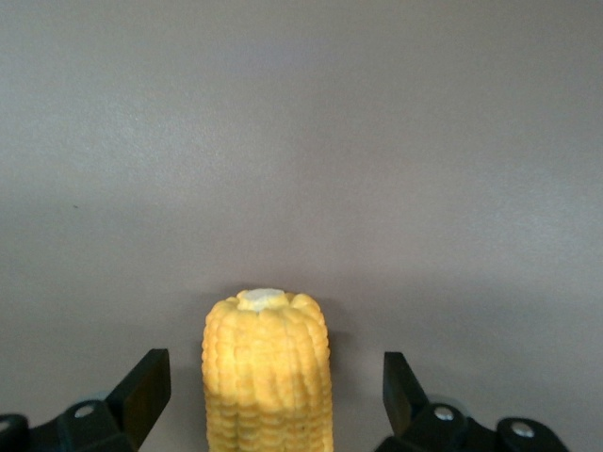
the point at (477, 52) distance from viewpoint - 16.9 centimeters
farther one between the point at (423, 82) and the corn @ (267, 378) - The point at (423, 82)
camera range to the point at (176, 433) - 17.5 centimeters
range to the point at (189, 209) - 17.3 centimeters
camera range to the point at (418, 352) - 17.2 centimeters
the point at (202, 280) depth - 17.3 centimeters
